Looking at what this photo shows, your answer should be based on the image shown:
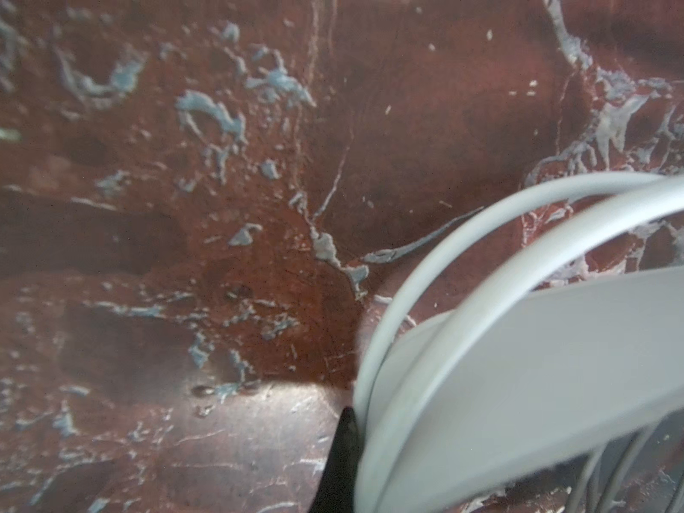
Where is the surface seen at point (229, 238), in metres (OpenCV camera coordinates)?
(-0.033, -0.005, 0.088)

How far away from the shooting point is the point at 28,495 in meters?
0.097

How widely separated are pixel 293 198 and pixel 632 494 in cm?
25.8

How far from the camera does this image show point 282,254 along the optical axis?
0.092m

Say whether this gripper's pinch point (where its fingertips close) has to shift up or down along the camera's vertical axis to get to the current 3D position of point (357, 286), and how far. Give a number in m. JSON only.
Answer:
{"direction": "up", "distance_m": 0.041}

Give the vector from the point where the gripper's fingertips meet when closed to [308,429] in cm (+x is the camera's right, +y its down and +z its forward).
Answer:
(-1.9, 1.0, 1.6)

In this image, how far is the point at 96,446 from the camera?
0.097 m

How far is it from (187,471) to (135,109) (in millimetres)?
109

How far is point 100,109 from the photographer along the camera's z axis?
0.076 meters

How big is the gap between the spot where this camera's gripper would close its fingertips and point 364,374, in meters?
0.018

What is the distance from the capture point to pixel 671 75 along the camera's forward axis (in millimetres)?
100

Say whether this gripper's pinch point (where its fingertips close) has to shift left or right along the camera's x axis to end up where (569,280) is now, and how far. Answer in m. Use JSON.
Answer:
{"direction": "right", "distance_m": 0.090}

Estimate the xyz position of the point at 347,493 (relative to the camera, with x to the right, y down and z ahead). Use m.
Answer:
(0.001, 0.048, 0.062)

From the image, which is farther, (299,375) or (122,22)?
(299,375)

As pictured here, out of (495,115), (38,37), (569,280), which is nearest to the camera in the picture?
(38,37)

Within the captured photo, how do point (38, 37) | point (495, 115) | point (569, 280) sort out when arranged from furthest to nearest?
point (569, 280) > point (495, 115) > point (38, 37)

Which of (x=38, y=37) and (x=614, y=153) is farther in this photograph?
(x=614, y=153)

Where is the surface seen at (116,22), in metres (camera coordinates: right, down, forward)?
(-0.053, -0.052, 0.072)

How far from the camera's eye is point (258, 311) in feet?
0.312

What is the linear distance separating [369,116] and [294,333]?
69mm

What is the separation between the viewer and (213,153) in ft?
0.269

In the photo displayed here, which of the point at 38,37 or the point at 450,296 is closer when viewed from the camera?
the point at 38,37

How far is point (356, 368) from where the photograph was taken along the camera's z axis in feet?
0.350

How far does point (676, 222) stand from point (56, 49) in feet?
0.729

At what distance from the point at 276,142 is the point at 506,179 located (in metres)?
0.079

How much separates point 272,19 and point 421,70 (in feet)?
0.142

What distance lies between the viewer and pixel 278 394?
0.104 meters
